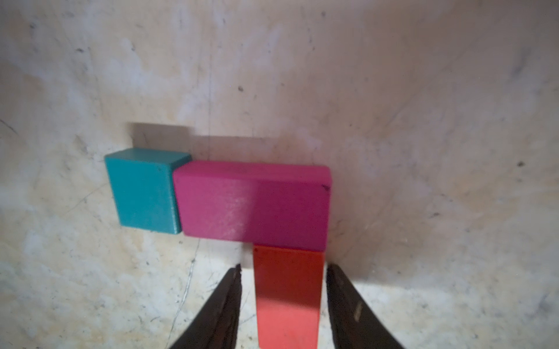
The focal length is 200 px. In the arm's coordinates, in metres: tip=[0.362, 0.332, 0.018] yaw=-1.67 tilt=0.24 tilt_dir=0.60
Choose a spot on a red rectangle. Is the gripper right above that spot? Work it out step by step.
Red rectangle: at (286, 296)
Spot straight below the gripper: (281, 284)
Offset right in the image: about 0.004 m
Offset up in the image: about 0.001 m
Image right, in the arm's axes = (cos(yaw), sin(yaw)) = (cos(-1.67), sin(-1.67)) = (-0.099, -0.995)
Image up, in the arm's axes = (-sin(yaw), cos(yaw)) = (0.995, -0.099)
Move = offset right * image right + offset up * image up = 0.004 * (-0.099, -0.995) + 0.001 * (0.995, -0.099) = (0.001, -0.004) m
Target = tip + move = (0.362, 0.332) + (0.001, -0.004) = (0.363, 0.328) m
Distance to move = sqrt(0.001^2 + (-0.004)^2) = 0.004 m
Lined up (within 0.02 m)? 0.004 < 0.02, so yes
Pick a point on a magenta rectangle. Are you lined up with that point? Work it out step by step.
Magenta rectangle: at (254, 205)
Spot straight below the gripper: (281, 284)
Offset right in the image: about -0.009 m
Offset up in the image: about 0.042 m
Image right, in the arm's axes = (cos(yaw), sin(yaw)) = (cos(-1.67), sin(-1.67)) = (-0.099, -0.995)
Image up, in the arm's axes = (-sin(yaw), cos(yaw)) = (0.995, -0.099)
Move = offset right * image right + offset up * image up = -0.009 * (-0.099, -0.995) + 0.042 * (0.995, -0.099) = (0.043, 0.005) m
Target = tip + move = (0.362, 0.332) + (0.043, 0.005) = (0.405, 0.337) m
Distance to move = sqrt(0.043^2 + 0.005^2) = 0.043 m
Lined up (within 0.02 m)? 0.043 >= 0.02, so no
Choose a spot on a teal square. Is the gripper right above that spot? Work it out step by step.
Teal square: at (145, 191)
Spot straight below the gripper: (281, 284)
Offset right in the image: about -0.057 m
Offset up in the image: about 0.045 m
Image right, in the arm's axes = (cos(yaw), sin(yaw)) = (cos(-1.67), sin(-1.67)) = (-0.099, -0.995)
Image up, in the arm's axes = (-sin(yaw), cos(yaw)) = (0.995, -0.099)
Move = offset right * image right + offset up * image up = -0.057 * (-0.099, -0.995) + 0.045 * (0.995, -0.099) = (0.050, 0.052) m
Target = tip + move = (0.362, 0.332) + (0.050, 0.052) = (0.412, 0.384) m
Distance to move = sqrt(0.050^2 + 0.052^2) = 0.072 m
Lined up (within 0.02 m)? 0.072 >= 0.02, so no
